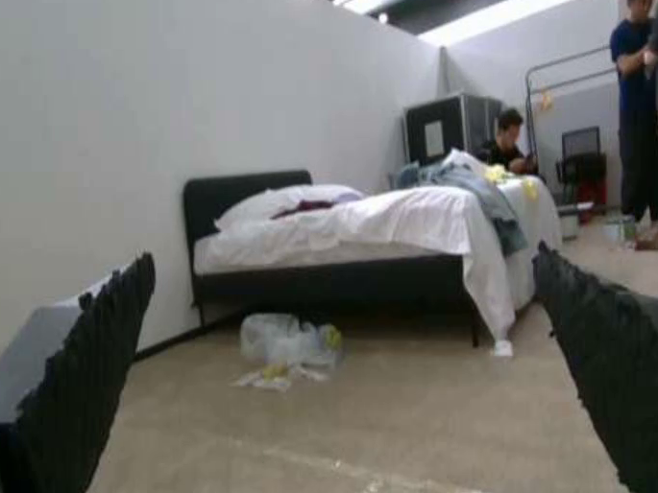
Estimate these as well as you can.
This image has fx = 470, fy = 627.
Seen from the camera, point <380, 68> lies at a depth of 5.44 m.
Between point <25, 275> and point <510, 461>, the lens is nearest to point <510, 461>.
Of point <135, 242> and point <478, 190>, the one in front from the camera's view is point <478, 190>.
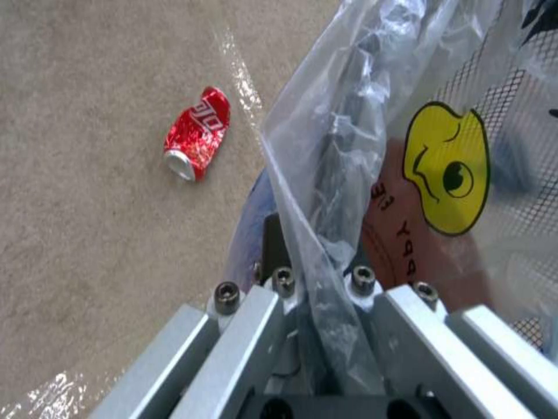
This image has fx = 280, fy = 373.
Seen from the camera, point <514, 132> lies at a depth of 0.17 m.
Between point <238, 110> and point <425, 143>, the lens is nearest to point <425, 143>.
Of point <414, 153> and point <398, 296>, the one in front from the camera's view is point <398, 296>.
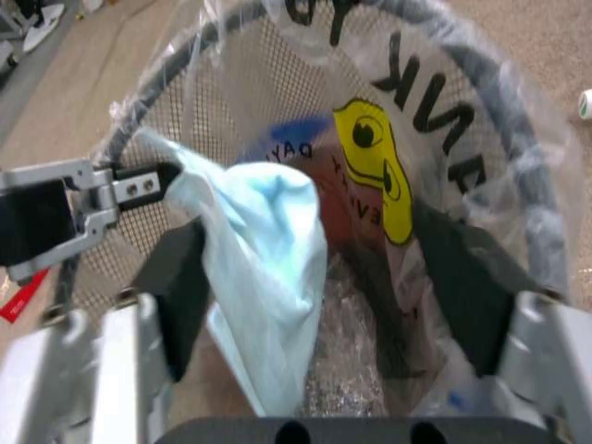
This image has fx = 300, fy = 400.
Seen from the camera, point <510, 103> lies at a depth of 0.12 m.
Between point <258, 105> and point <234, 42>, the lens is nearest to point <234, 42>.
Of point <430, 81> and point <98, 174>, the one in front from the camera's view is point <430, 81>.
